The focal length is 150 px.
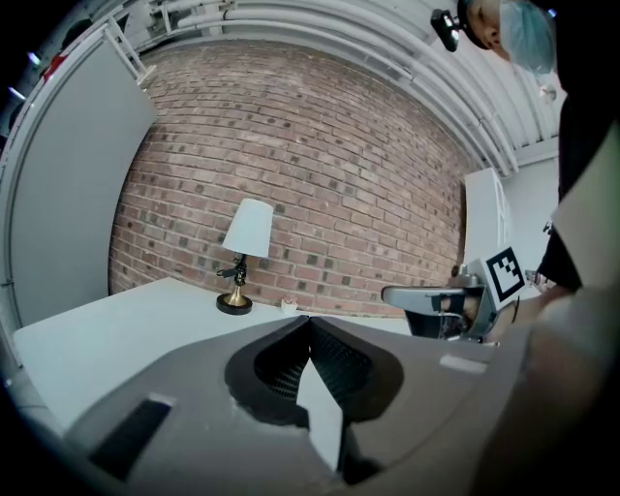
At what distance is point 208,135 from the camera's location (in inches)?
19.63

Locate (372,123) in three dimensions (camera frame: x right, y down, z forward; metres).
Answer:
(0.361, -0.715, 0.668)

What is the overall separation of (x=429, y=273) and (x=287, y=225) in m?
0.91

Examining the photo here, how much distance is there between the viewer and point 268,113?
0.55 meters

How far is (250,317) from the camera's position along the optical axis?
44.3 cm

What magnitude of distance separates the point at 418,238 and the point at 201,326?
1046 millimetres

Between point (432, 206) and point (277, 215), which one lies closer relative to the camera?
point (277, 215)

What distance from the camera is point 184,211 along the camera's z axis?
1.622 ft

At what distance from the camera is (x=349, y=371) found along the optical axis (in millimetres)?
63

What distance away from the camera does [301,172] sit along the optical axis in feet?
1.95

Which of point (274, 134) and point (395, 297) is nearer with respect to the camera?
point (395, 297)

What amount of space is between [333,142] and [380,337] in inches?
30.86

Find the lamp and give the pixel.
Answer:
[244, 255]

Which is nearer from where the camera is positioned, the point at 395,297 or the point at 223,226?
the point at 395,297

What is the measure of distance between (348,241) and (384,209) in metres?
0.26

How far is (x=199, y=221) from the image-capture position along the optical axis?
51.0 centimetres

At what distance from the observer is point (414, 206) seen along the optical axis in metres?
0.73

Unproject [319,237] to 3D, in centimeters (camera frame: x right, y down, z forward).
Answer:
(3.6, -3.4, 61.4)
